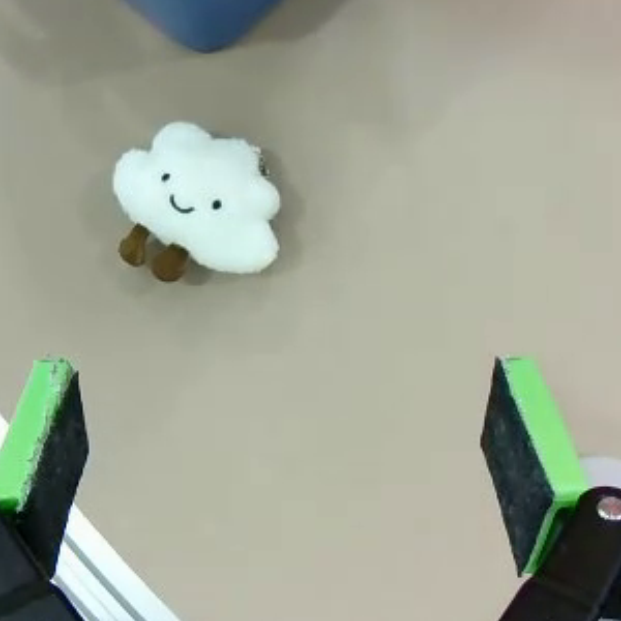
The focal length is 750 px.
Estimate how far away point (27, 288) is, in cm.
44.4
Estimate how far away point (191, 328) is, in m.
0.421
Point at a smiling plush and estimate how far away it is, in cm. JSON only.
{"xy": [199, 195], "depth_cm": 40.2}
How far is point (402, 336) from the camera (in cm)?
40.2
